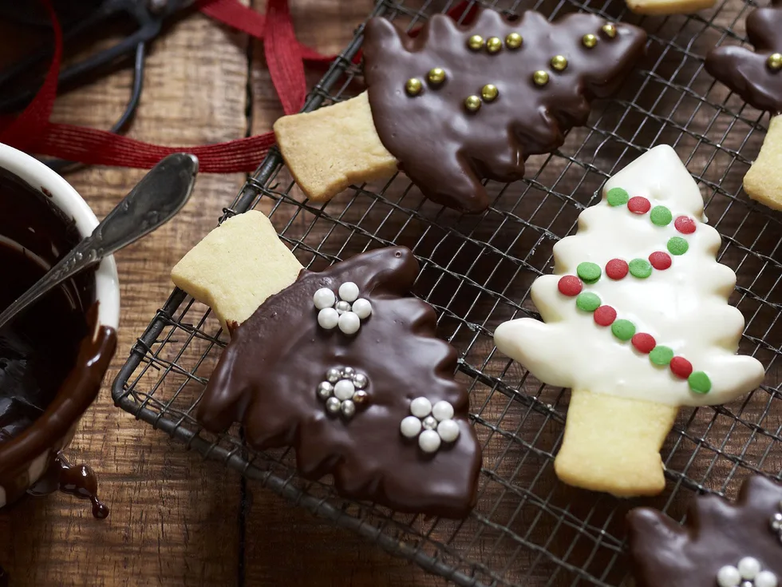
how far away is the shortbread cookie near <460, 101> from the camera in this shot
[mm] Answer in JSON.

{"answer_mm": 360}

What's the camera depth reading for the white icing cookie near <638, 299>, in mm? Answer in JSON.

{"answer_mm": 338}

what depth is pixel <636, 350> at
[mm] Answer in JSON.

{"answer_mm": 333}

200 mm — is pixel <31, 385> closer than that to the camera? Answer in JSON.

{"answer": false}

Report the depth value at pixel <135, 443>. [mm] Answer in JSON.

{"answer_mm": 364}

